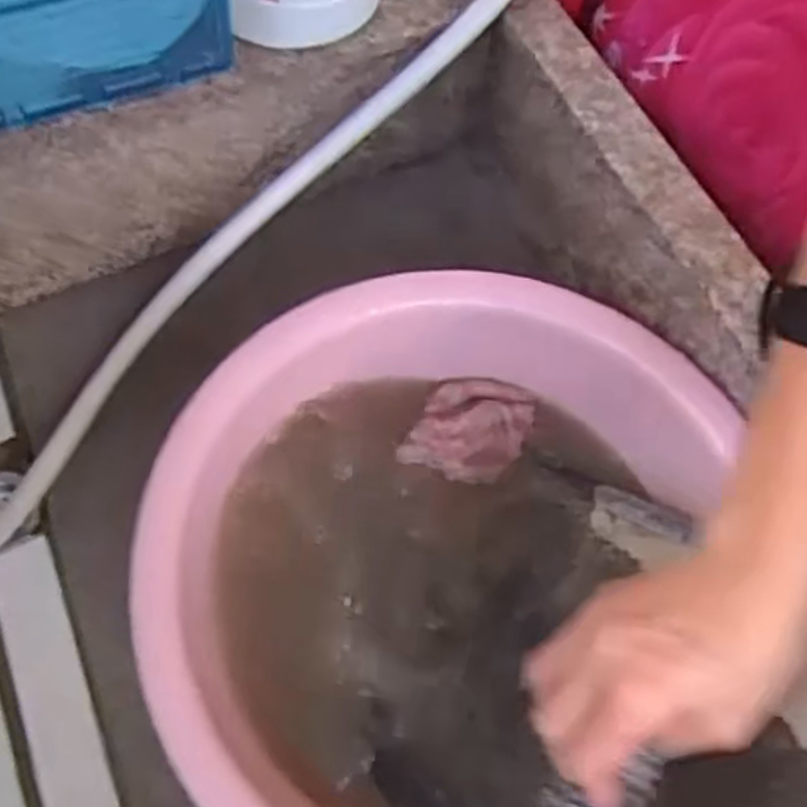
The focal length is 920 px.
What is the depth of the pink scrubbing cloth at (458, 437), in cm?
58.1
